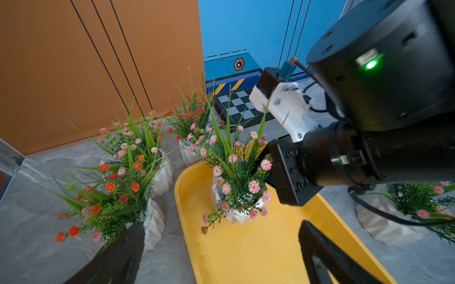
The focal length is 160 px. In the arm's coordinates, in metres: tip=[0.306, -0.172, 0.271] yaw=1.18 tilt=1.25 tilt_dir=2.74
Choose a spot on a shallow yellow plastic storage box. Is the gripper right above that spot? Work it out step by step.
Shallow yellow plastic storage box: at (252, 252)
Spot straight below the gripper: (220, 280)
Error right in the image: about 0.058 m
Error up in the image: about 0.037 m
Image right, in the arm's axes = (cos(yaw), sin(yaw)) = (cos(1.18), sin(1.18)) = (0.381, 0.925)
Image up, in the arm's axes = (-sin(yaw), cos(yaw)) = (-0.925, 0.381)
Move = error right * image right + error up * image up = 0.058 * (0.381, 0.925) + 0.037 * (-0.925, 0.381) = (-0.012, 0.068) m
New position = tip + move = (0.306, -0.172) + (-0.012, 0.068) = (0.294, -0.104) m
Distance to move = sqrt((-0.012)^2 + 0.068^2) = 0.069 m
Lined up (within 0.02 m)? 0.069 >= 0.02, so no
